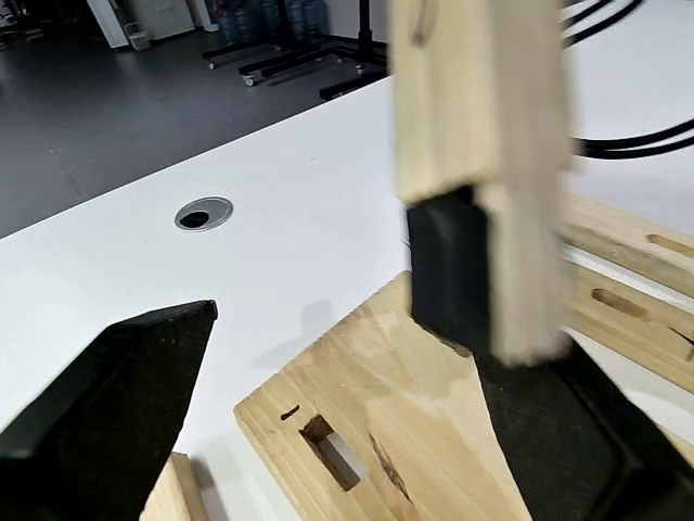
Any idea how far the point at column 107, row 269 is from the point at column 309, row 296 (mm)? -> 190 mm
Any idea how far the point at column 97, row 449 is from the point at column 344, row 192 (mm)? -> 312 mm
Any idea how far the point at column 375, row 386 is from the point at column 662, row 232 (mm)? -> 227 mm
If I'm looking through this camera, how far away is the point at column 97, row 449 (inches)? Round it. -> 2 in
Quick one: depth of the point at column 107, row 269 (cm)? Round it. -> 29 cm
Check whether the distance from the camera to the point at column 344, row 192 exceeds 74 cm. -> no
